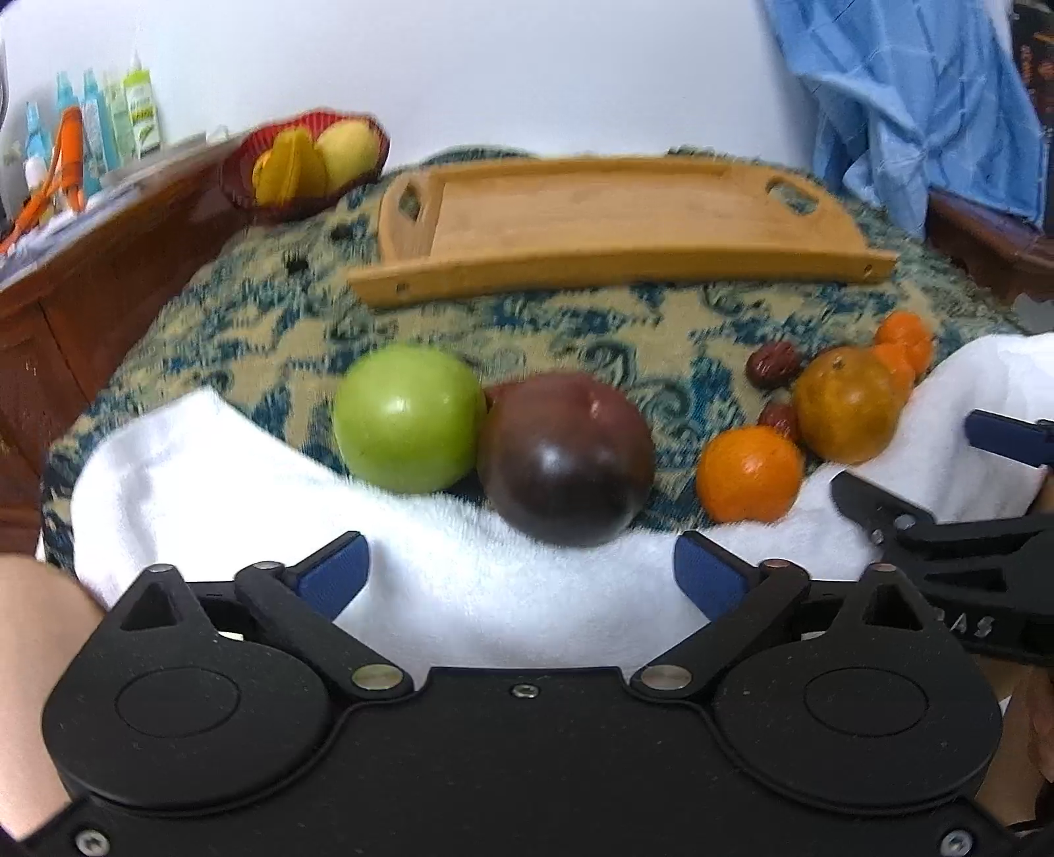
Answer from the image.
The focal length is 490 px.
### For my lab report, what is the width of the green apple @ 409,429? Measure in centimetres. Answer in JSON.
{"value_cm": 5}

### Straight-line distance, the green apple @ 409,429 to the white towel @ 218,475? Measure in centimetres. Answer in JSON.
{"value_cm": 10}

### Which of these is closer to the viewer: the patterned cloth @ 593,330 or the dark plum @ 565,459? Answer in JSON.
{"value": "dark plum"}

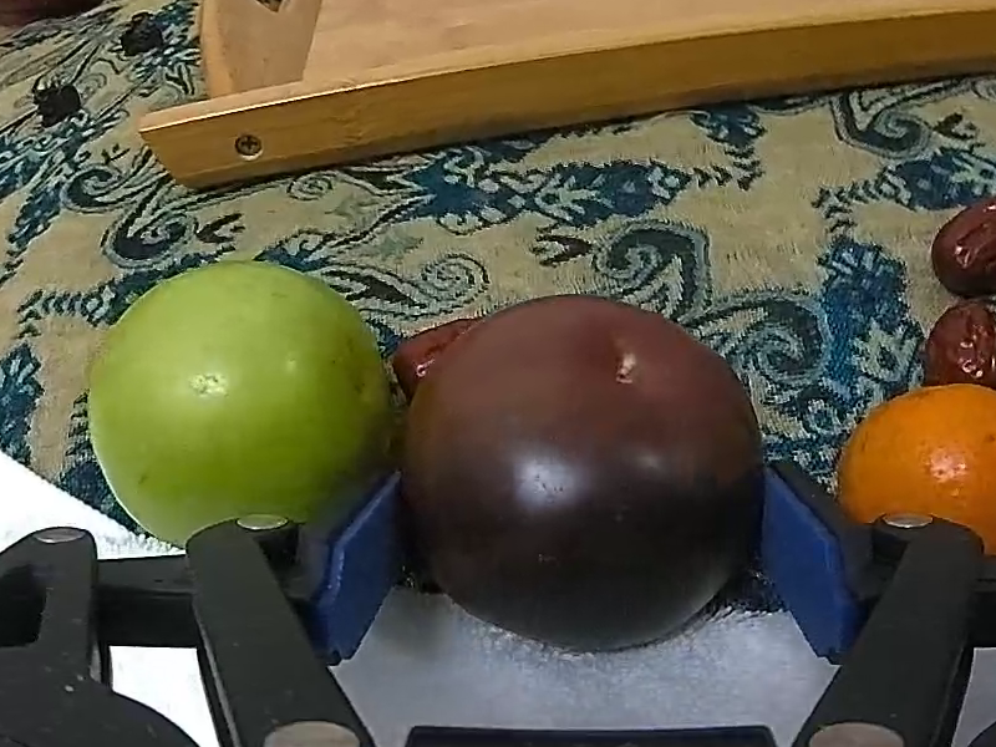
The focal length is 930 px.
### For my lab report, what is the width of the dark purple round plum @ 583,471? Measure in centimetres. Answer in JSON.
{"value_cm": 6}

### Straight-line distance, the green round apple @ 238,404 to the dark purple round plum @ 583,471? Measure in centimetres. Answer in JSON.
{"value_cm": 6}

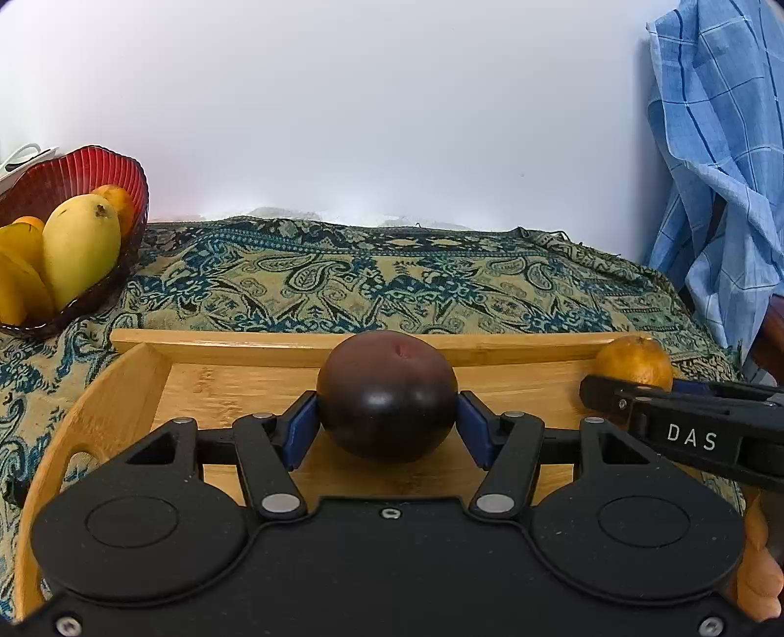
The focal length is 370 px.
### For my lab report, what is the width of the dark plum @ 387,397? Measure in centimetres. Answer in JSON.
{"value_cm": 5}

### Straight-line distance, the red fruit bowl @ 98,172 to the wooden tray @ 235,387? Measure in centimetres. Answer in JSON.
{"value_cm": 30}

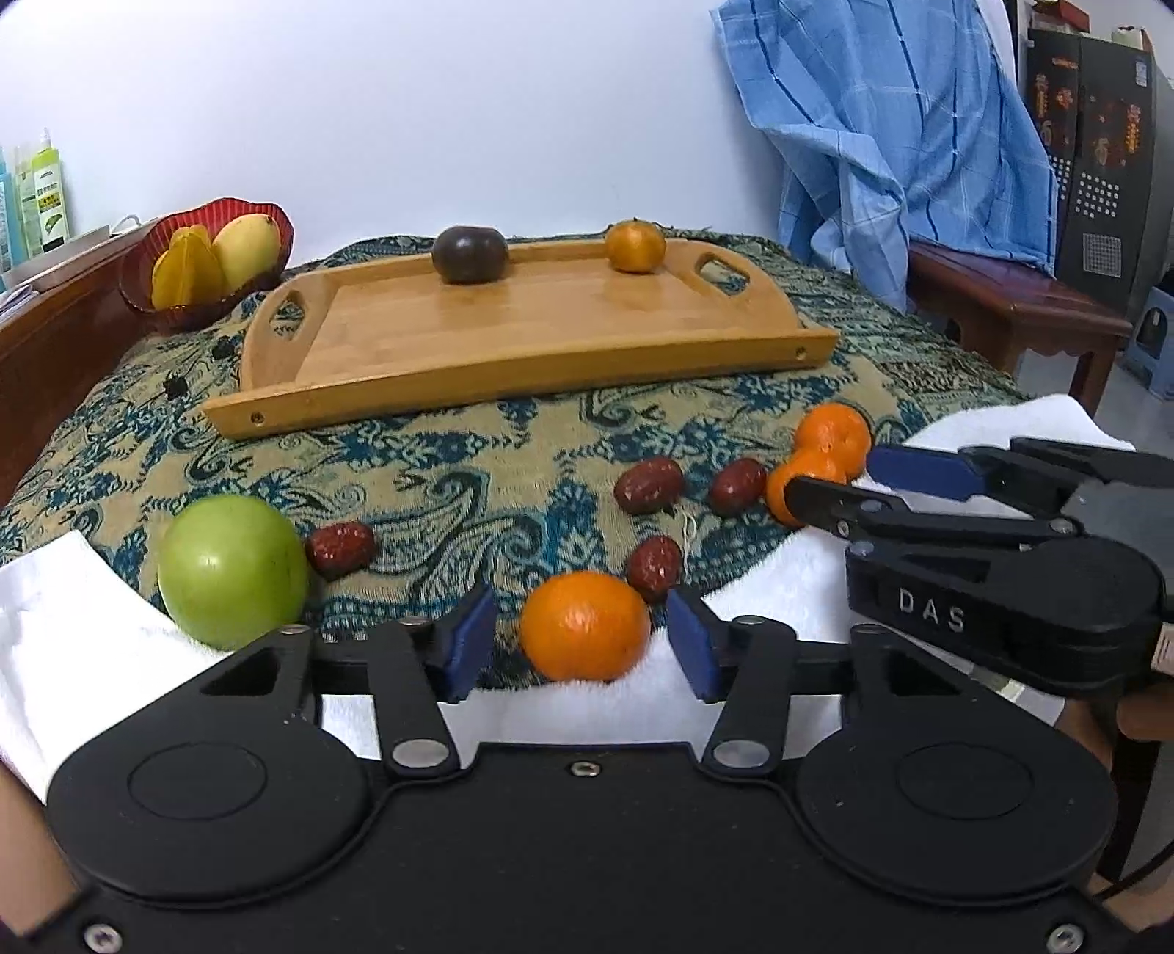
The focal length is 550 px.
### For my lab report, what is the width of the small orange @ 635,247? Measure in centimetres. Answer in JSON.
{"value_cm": 5}

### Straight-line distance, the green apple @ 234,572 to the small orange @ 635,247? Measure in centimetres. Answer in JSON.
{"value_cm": 39}

